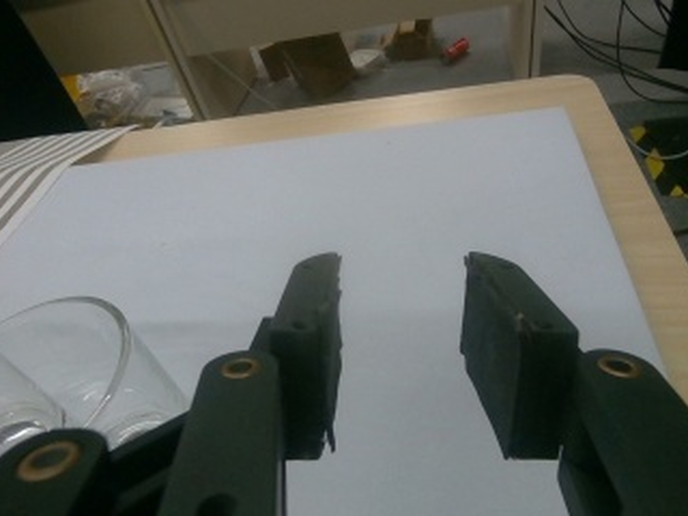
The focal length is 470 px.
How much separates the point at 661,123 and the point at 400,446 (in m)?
1.55

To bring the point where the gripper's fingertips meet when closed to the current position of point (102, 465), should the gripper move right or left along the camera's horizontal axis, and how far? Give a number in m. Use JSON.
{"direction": "left", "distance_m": 0.041}

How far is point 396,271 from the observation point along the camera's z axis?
0.869 feet

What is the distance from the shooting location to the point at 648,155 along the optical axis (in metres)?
1.27

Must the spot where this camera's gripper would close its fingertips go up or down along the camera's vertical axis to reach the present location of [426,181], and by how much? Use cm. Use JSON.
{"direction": "up", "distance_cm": 5.9}

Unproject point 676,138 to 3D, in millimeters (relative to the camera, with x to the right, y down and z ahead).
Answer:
(950, -342, 1291)

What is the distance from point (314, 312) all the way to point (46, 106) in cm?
167.1

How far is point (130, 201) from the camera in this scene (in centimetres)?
38.2

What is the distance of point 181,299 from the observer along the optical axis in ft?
0.94

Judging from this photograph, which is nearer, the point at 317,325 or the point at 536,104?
the point at 317,325

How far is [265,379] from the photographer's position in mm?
67

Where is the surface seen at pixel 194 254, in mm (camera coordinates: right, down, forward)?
(-99, -2, 315)

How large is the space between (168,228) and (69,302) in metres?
0.18

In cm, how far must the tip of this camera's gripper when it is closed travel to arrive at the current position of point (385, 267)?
15.7

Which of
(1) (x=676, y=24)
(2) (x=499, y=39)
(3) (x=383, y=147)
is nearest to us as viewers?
(3) (x=383, y=147)

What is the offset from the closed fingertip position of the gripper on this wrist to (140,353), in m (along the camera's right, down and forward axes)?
(-0.081, 0.025, 0.047)

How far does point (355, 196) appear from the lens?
32.1 cm

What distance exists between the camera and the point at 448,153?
13.07 inches

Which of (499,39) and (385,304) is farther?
(499,39)

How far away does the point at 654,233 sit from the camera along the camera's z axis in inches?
10.48

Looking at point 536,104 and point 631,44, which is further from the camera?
point 631,44

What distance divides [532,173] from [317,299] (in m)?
0.26

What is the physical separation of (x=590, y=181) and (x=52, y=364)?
0.30 metres

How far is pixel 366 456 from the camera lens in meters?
0.20

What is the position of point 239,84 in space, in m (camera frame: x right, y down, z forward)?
(-0.456, -0.761, 2.069)

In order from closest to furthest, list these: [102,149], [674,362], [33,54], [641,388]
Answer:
[641,388], [674,362], [102,149], [33,54]

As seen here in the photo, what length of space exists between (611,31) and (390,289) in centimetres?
208.1
